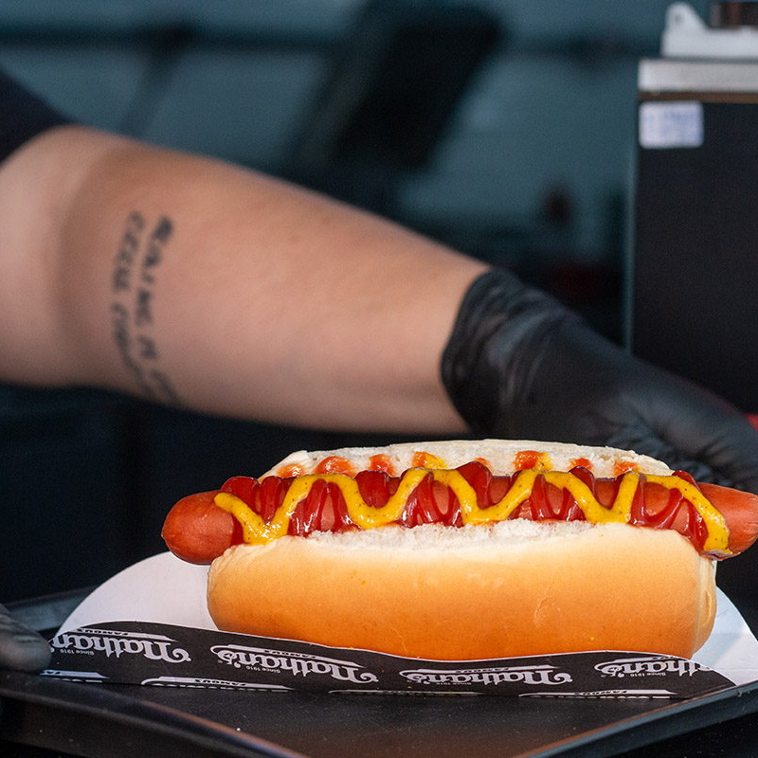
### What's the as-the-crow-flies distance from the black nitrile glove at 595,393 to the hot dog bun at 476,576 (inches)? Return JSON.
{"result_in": 4.7}

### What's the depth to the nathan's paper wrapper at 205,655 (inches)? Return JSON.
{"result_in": 18.9}

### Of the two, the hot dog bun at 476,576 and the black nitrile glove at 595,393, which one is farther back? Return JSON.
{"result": "black nitrile glove"}

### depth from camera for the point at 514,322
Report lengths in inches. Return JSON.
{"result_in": 25.2}

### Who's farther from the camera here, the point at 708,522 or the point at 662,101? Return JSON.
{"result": "point at 662,101"}

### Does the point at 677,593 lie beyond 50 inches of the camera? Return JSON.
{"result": false}

